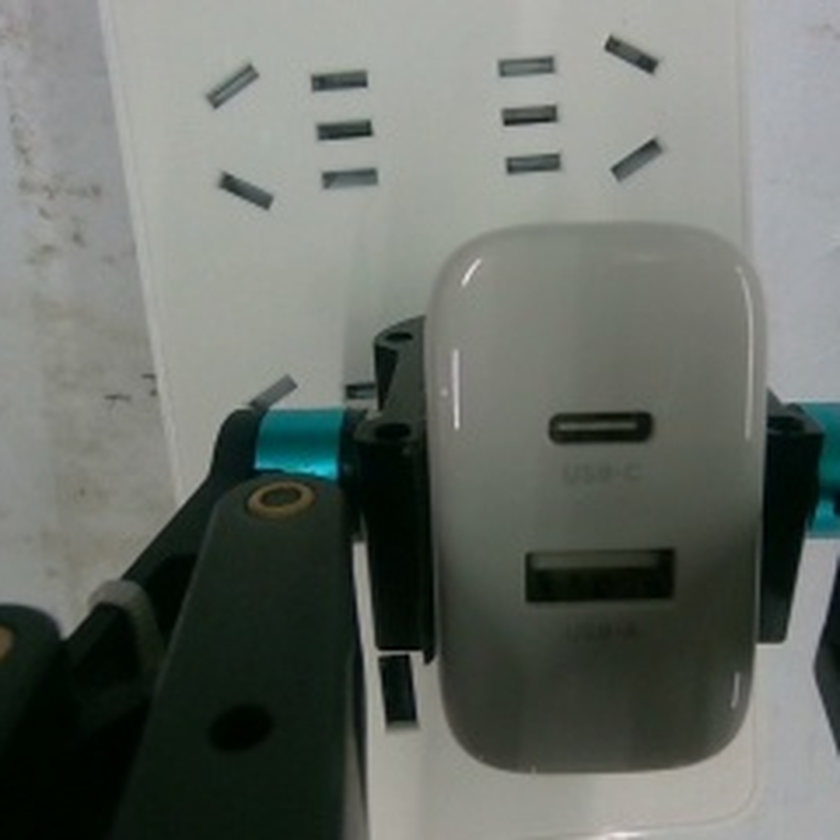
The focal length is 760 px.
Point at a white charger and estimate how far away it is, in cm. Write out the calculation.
Position in the image: (596, 320)
Edges: (596, 225), (596, 771)
Size in pixels = 771 - 225 = 546 px
Real size ≈ 4.4 cm
Distance = focal length · real size / size in pixels = 760 · 4.4 / 546 = 6.1 cm
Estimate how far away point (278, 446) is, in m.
0.07
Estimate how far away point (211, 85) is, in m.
0.10
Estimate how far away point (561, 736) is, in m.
0.06
